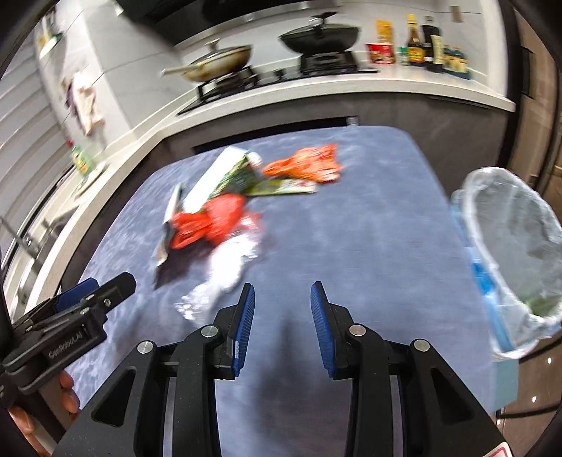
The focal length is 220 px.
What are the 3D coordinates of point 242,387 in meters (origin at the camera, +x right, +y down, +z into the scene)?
(-0.034, 0.129, 0.151)

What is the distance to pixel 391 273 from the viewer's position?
185 mm

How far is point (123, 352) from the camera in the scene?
0.644 feet

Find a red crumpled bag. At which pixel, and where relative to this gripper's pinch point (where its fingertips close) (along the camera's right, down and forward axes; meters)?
(211, 220), offset (-0.082, -0.055, 0.111)

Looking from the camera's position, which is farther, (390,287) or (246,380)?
(390,287)

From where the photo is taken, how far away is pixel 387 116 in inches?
21.32

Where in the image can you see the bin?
(509, 246)

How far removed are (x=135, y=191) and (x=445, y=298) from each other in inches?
30.18

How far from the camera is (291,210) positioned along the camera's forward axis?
274mm

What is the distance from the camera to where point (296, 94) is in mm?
530

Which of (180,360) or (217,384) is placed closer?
(180,360)

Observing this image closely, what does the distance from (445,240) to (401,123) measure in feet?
1.807

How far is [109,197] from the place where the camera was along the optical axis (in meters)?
0.466

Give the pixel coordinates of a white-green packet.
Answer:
[225, 172]

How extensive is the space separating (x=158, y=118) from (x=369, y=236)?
3.320 ft

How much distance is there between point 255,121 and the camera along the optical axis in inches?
24.62

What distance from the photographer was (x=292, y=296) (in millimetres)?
199

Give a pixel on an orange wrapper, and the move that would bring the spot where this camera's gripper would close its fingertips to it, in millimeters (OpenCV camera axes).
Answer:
(306,165), offset (31, -131, 151)

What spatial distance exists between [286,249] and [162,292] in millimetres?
169

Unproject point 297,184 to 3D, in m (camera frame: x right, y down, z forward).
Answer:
(0.021, -0.071, 0.293)

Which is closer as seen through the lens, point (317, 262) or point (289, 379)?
point (289, 379)
